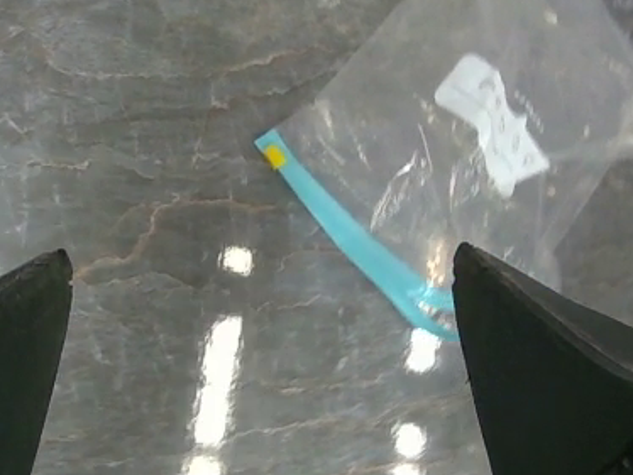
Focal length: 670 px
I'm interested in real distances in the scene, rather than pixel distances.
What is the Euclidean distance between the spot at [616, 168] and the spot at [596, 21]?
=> roughly 12.1 centimeters
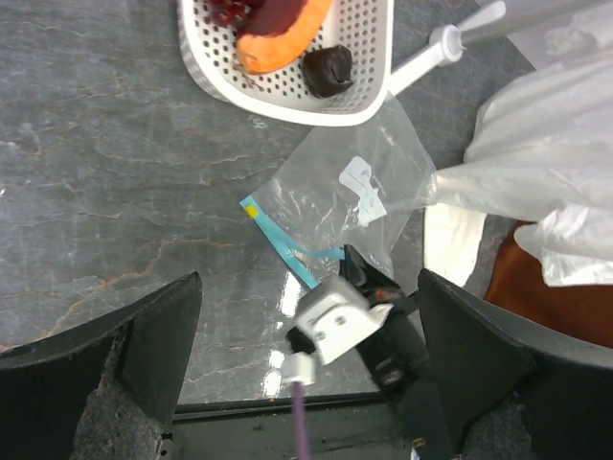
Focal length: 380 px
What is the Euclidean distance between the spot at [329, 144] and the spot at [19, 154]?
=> roughly 33.3 centimeters
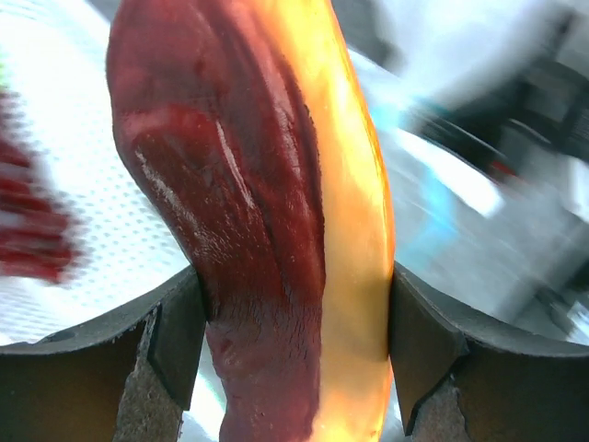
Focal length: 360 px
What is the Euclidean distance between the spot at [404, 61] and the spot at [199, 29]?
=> roughly 44.7 centimeters
